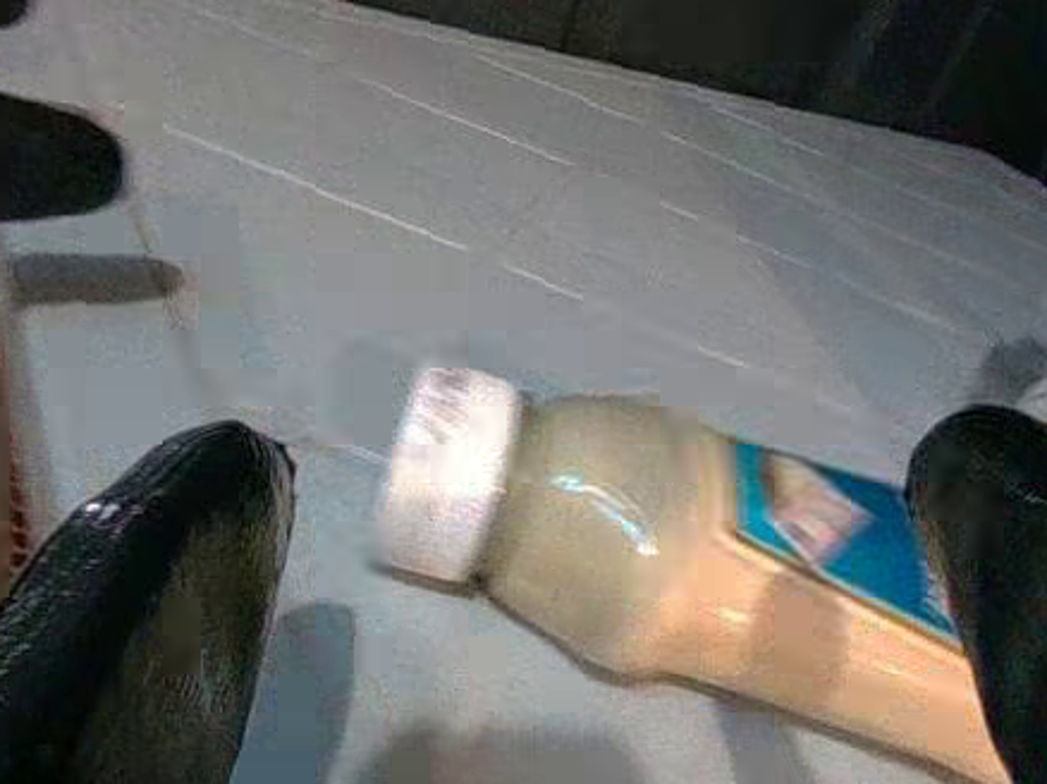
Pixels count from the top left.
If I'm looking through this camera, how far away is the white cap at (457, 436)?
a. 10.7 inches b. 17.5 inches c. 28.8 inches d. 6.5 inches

d

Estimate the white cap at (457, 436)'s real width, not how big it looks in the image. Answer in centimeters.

2.0 centimeters

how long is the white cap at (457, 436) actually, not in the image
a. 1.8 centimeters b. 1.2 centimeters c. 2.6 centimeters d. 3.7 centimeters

d

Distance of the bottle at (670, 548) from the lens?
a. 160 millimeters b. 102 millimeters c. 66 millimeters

a

